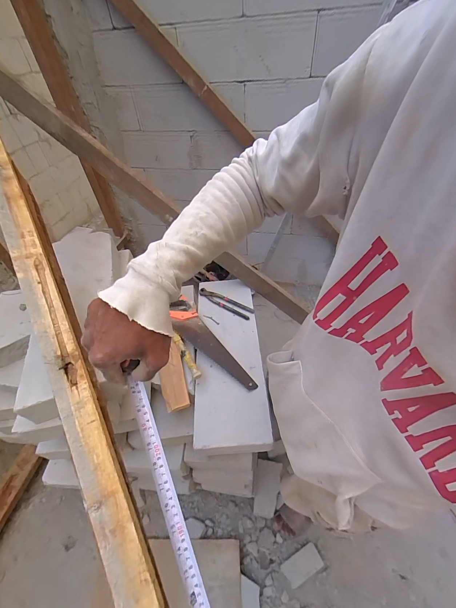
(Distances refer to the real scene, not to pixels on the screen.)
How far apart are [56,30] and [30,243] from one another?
1.352m

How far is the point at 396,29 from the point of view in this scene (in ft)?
0.659

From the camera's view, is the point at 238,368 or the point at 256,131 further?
the point at 256,131

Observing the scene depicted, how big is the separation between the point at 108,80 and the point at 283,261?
1.466 m

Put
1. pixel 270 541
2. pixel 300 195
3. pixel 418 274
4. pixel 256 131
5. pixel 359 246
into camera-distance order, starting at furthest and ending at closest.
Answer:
pixel 256 131 > pixel 270 541 > pixel 300 195 > pixel 359 246 > pixel 418 274

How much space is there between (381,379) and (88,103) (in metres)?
1.893

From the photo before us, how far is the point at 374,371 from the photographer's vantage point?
29.8 cm

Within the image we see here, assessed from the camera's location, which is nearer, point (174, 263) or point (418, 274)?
point (418, 274)

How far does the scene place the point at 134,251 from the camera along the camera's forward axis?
7.040ft

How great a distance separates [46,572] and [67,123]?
1.637 m

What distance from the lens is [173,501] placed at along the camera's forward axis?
1.117ft

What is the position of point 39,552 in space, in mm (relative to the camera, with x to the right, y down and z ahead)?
(-769, 1014, 1078)

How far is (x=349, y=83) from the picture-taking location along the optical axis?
0.749ft

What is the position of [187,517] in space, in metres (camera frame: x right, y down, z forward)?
(-0.174, 0.909, 1.123)

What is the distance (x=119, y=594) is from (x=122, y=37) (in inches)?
68.48

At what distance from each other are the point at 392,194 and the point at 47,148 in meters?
2.719

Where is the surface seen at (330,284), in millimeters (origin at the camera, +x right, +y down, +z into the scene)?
(109, -21, 283)

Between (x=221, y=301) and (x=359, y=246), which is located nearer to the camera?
(x=359, y=246)

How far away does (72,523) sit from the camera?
116.2cm

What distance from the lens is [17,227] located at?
0.532m

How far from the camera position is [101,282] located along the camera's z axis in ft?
2.456

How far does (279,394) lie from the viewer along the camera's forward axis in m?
0.472

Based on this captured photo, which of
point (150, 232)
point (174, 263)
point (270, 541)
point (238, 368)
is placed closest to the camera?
point (174, 263)
